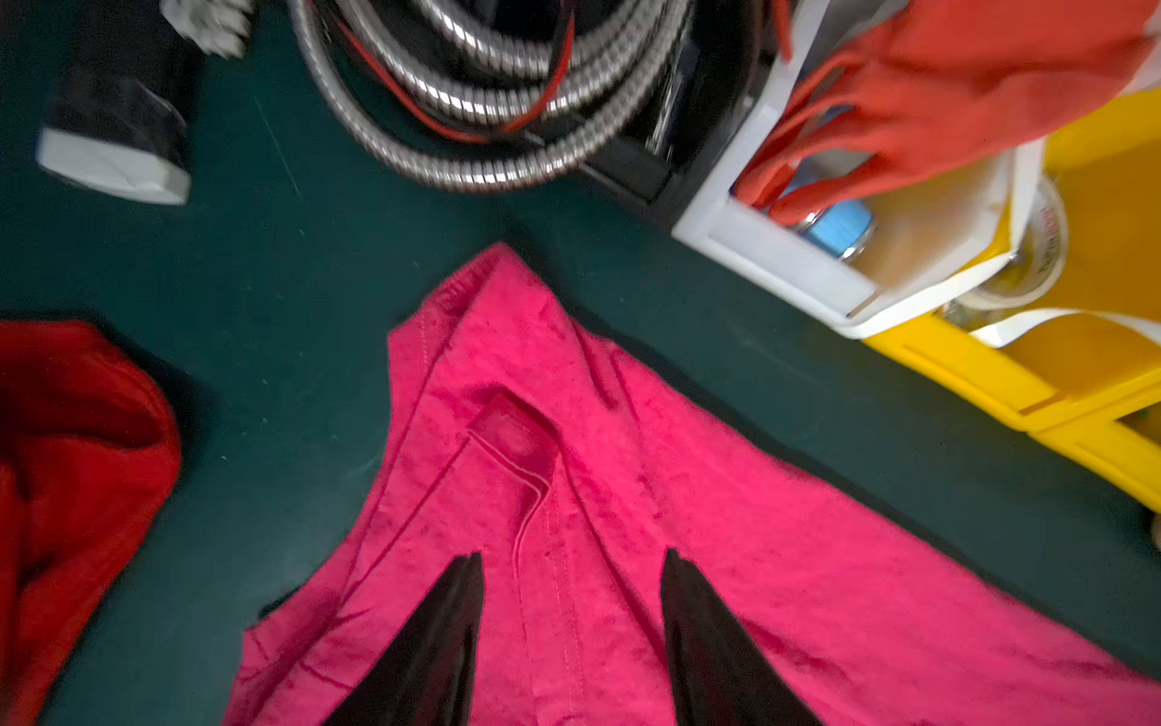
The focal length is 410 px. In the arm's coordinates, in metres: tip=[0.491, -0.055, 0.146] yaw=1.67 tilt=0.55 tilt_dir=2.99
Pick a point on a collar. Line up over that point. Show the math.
Collar: at (508, 434)
Spot straight below the gripper: (542, 475)
Offset right in the image ≈ -0.016 m
Offset up in the image ≈ 0.020 m
Image right, in the arm's axes = (cos(yaw), sin(yaw)) = (cos(1.67), sin(1.67)) = (-0.099, 0.995)
Image up, in the arm's axes = (-sin(yaw), cos(yaw)) = (-0.995, -0.099)
Move = offset right × image right + offset up × image up = -0.016 × (-0.099, 0.995) + 0.020 × (-0.995, -0.099) = (-0.018, -0.018) m
Goal = tip + move = (0.491, -0.055) + (-0.018, -0.018) = (0.473, -0.073) m
Distance to move = √((-0.018)² + (-0.018)²) = 0.025 m
Lined up before moving (within 0.02 m)? 0.025 ≥ 0.02, so no
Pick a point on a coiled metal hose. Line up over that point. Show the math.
Coiled metal hose: at (489, 173)
Spot straight below the gripper: (542, 475)
Offset right in the image ≈ -0.025 m
Offset up in the image ≈ 0.131 m
Image right, in the arm's axes = (cos(yaw), sin(yaw)) = (cos(1.67), sin(1.67)) = (-0.099, 0.995)
Image up, in the arm's axes = (-sin(yaw), cos(yaw)) = (-0.995, -0.099)
Move = offset right × image right + offset up × image up = -0.025 × (-0.099, 0.995) + 0.131 × (-0.995, -0.099) = (-0.128, -0.038) m
Goal = tip + move = (0.491, -0.055) + (-0.128, -0.038) = (0.363, -0.093) m
Distance to move = √((-0.128)² + (-0.038)²) = 0.134 m
Lined up before moving (within 0.02 m)? 0.134 ≥ 0.02, so no
